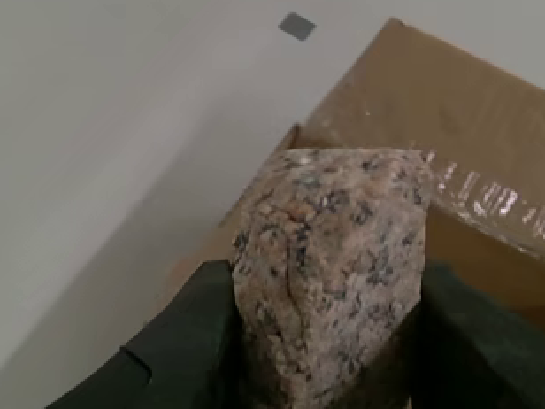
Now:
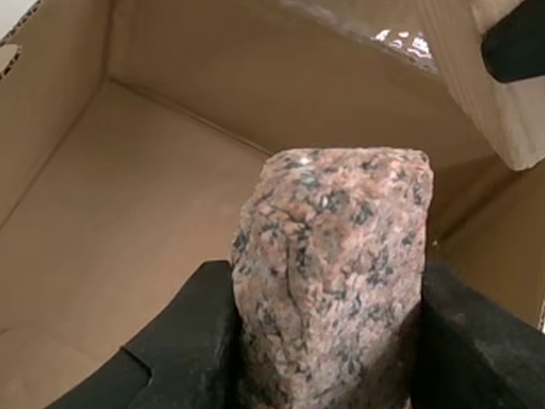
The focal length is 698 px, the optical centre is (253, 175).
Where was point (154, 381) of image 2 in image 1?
on the gripper
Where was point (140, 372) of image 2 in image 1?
on the gripper
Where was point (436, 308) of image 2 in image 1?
on the gripper
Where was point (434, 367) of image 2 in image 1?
on the gripper
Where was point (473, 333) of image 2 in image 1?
on the gripper
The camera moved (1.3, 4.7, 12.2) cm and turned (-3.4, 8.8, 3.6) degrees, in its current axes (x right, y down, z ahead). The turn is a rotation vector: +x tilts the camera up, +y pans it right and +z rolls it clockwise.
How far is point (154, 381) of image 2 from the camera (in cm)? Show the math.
Match in image 1: it moves with the camera, so can't triangulate
Depth ≈ 6.7 cm
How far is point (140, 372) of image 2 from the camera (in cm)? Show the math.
Match in image 1: it moves with the camera, so can't triangulate
Depth ≈ 6.9 cm
